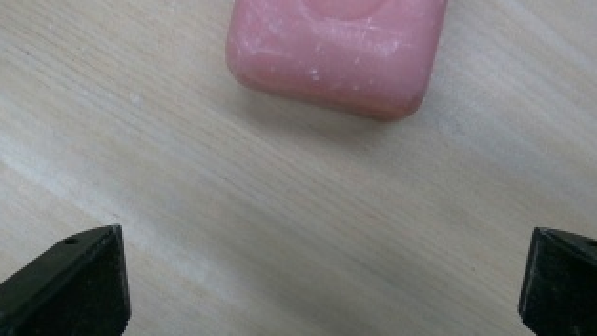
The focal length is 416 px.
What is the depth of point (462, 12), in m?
0.128
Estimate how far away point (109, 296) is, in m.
0.083
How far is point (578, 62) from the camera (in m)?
0.128
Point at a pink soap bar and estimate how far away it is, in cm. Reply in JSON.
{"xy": [340, 42], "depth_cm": 10.1}
